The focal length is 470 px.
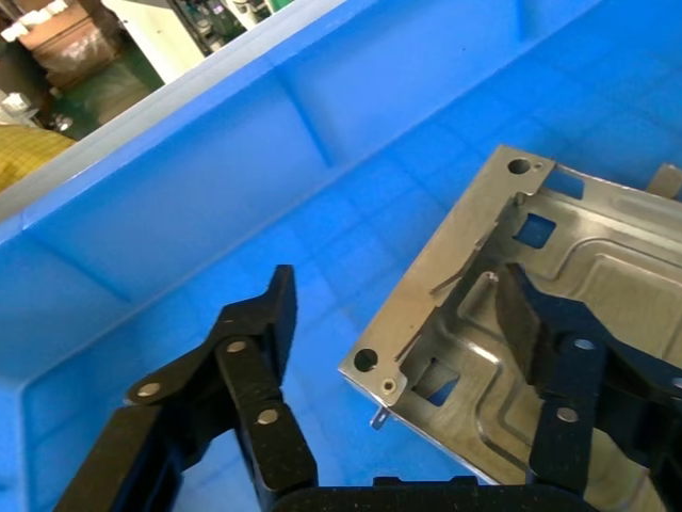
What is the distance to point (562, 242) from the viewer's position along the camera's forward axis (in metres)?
0.20

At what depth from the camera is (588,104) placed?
0.25 metres

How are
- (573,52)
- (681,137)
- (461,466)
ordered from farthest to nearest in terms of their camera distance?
1. (573,52)
2. (681,137)
3. (461,466)

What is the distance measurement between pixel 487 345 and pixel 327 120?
14.7 centimetres

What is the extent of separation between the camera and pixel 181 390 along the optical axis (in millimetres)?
109

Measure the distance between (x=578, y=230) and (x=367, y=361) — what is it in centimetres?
10.7

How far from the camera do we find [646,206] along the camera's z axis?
0.19m

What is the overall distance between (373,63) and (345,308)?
0.426 feet

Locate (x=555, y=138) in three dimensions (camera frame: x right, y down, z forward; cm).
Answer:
(11.5, -6.3, 24.3)

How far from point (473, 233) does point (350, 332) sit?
7.6cm

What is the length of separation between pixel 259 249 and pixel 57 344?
0.13m

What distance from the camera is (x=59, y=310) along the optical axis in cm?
25.8

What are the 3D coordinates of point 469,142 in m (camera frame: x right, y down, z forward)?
(0.074, -0.065, 0.263)

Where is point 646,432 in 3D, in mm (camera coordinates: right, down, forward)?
(71, 41, 103)

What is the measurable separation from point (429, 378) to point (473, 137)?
0.482 feet

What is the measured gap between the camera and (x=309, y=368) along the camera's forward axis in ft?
0.73

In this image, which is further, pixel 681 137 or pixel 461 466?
pixel 681 137

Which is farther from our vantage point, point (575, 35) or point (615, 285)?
point (575, 35)

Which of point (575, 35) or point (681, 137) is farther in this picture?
point (575, 35)

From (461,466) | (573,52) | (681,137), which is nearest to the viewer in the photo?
(461,466)

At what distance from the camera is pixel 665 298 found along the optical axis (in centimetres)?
17.2

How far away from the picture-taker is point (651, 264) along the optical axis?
180mm

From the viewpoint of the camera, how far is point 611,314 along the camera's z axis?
0.579 ft
